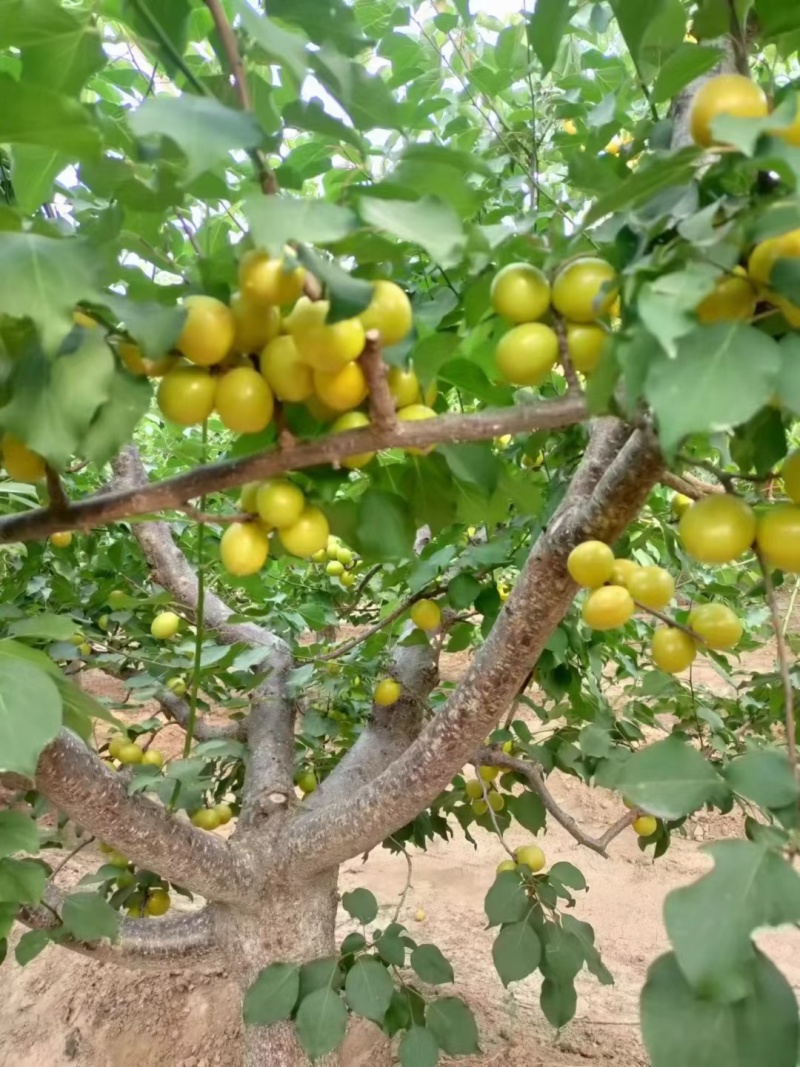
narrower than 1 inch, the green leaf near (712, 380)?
Nope
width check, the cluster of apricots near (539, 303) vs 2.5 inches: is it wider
Yep
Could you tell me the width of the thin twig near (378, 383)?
~0.4 inches
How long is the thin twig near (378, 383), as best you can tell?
~2.1 inches
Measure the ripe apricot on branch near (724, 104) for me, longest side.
~1.6 inches
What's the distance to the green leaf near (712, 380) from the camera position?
~17.5 inches
